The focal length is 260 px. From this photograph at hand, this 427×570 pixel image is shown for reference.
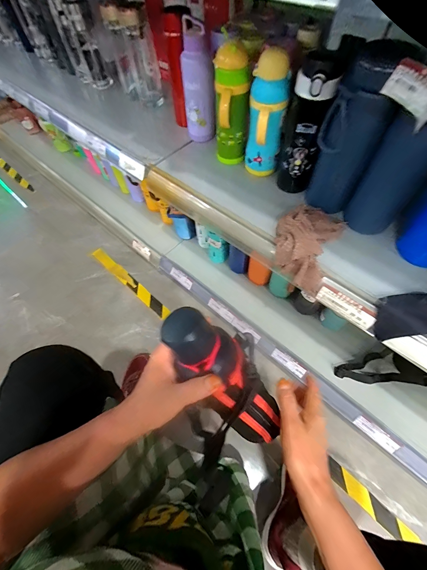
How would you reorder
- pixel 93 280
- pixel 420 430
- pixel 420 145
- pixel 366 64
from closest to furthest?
pixel 366 64 < pixel 420 145 < pixel 420 430 < pixel 93 280

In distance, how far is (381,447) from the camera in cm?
59.5

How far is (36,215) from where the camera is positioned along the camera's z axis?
1.192m

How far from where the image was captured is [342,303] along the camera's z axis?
1.406ft

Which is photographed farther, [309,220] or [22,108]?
[22,108]

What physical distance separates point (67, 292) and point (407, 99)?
1008 mm

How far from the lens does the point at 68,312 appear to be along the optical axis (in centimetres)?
89.1

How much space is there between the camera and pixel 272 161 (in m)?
0.531

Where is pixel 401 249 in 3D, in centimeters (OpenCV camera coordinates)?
(32.9, -6.3, 45.2)

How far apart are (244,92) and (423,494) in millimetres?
944

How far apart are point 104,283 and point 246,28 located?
2.652 feet

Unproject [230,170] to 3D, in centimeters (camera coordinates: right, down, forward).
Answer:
(4.5, -30.8, 68.3)

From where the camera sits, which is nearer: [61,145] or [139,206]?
[139,206]

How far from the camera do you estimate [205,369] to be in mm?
257

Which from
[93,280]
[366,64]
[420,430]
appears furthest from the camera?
[93,280]

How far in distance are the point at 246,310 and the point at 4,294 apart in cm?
85.6

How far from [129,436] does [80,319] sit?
72.0 centimetres

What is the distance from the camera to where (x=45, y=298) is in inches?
35.99

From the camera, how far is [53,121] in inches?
32.74

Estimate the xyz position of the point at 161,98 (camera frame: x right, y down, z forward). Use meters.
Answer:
(-0.154, -0.544, 0.738)

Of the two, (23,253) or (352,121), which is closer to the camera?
(352,121)

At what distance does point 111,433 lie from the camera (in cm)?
27.2

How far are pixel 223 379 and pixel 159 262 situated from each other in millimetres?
649
